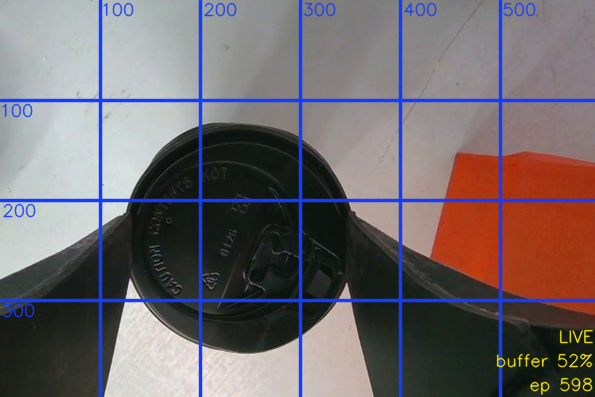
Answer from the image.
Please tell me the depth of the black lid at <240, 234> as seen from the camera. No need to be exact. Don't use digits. One hundred forty-six millimetres.
